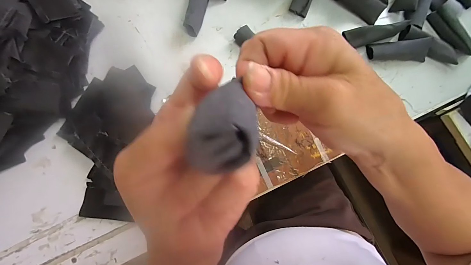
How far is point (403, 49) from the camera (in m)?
0.398
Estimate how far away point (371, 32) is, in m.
0.404
